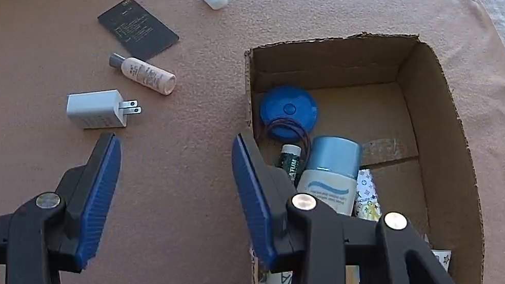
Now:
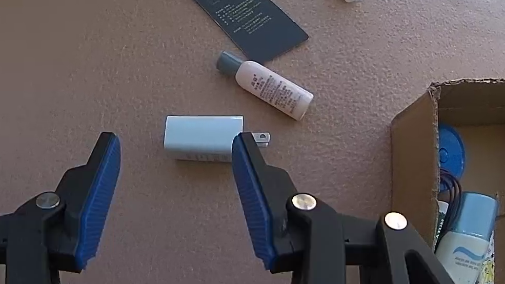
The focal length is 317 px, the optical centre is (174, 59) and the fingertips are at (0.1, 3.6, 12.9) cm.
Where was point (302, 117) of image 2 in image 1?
[168, 92]
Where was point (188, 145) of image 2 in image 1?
[82, 112]
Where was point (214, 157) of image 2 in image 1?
[103, 121]
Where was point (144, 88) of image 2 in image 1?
[63, 85]
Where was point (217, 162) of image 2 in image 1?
[110, 129]
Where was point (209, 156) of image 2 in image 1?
[99, 120]
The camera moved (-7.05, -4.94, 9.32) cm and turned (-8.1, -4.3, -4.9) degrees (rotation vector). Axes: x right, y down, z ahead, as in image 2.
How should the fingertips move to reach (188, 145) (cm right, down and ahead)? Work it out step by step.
Match in image 1: (82, 112)
Lens distortion: small
With the camera's turn undone = (82, 112) rotated by (8.1, 4.3, 4.9) degrees = (106, 59)
Shift in y = 59 - 145 = -86 px
Pixels from centre = 59 - 59 = 0 px
Depth = (focal length × move down - pixels from centre × move ahead) / shift = (317 × (-4.94) - 0 × 9.32) / (-86) = (-1565.98 - 0) / (-86) = -1565.98 / (-86) = 18.2 cm
Right of the camera = (x - centre x) × depth / focal length = (188 - 174) × 18.2 / 317 = 0.8 cm
Down from the camera = (y - centre y) × depth / focal length = (145 - 59) × 18.2 / 317 = 4.9 cm
From the fingertips = (right, down, depth) - fingertips = (0.8, 4.9, 18.2) - (0.1, 3.6, 12.9) = (0.7, 1.3, 5.3) cm
Between the fingers? no
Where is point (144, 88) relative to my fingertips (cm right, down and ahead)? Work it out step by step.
Match in image 1: (63, 85)
Lens distortion: small
With the camera's turn undone = (63, 85) rotated by (8.1, 4.3, 4.9) degrees = (89, 32)
Shift in y = 32 - 88 = -56 px
Pixels from centre = 32 - 59 = -27 px
Depth = (focal length × move down - pixels from centre × move ahead) / shift = (317 × (-4.94) - (-27) × 9.32) / (-56) = (-1565.98 - (-251.64)) / (-56) = -1314.34 / (-56) = 23.5 cm
Right of the camera = (x - centre x) × depth / focal length = (144 - 174) × 23.5 / 317 = -2.2 cm
Down from the camera = (y - centre y) × depth / focal length = (88 - 59) × 23.5 / 317 = 2.1 cm
From the fingertips = (right, down, depth) - fingertips = (-2.2, 2.1, 23.5) - (0.1, 3.6, 12.9) = (-2.3, -1.5, 10.6) cm
Between the fingers? no
